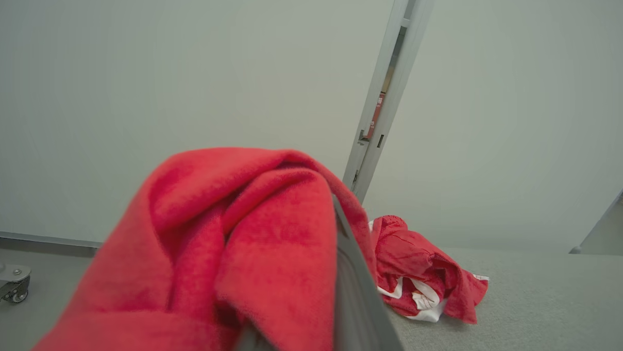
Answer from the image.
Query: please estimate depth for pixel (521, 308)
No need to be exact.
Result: Approx. 36 centimeters.
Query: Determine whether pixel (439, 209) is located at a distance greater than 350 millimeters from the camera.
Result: Yes.
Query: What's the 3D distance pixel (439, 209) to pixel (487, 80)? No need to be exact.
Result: Approx. 37 centimeters.
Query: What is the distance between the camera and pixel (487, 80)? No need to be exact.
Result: Approx. 62 centimeters.
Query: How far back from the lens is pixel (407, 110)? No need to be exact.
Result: Approx. 64 centimeters.
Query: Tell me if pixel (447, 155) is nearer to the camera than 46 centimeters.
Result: No.
